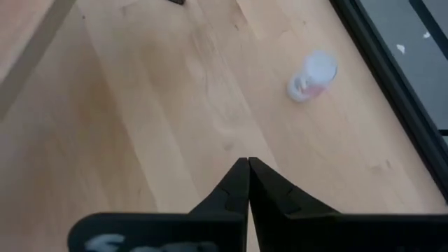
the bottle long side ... 0.064 metres
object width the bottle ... 0.029 metres
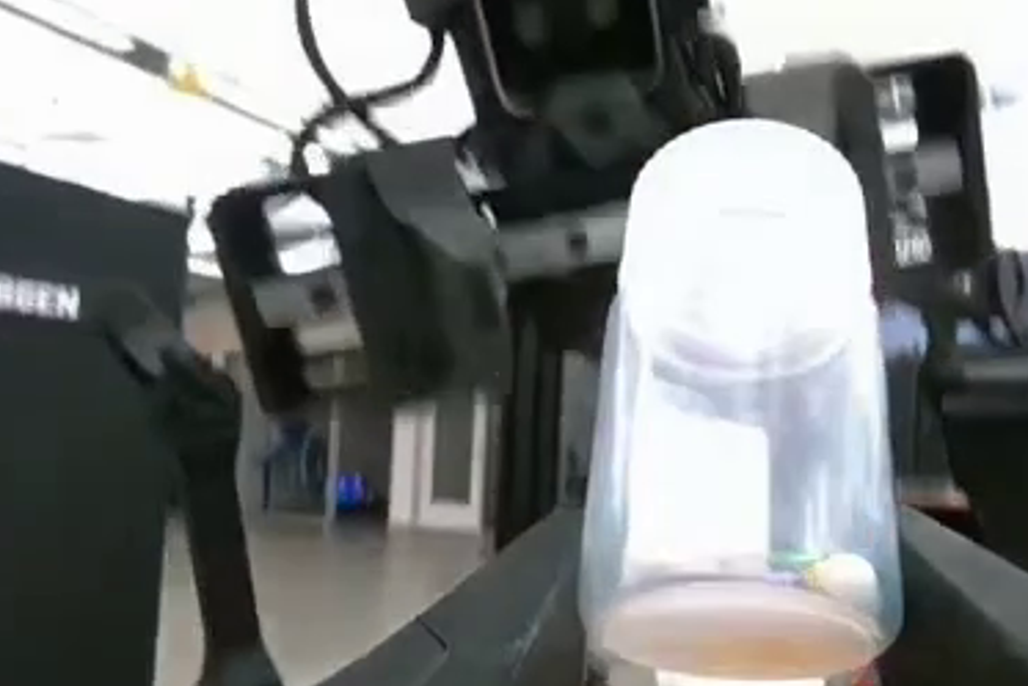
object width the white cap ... 0.028 metres
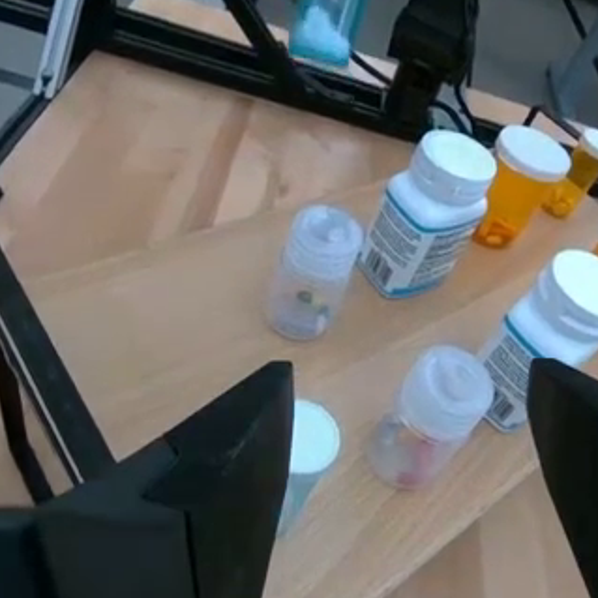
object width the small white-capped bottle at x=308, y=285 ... 0.032 metres
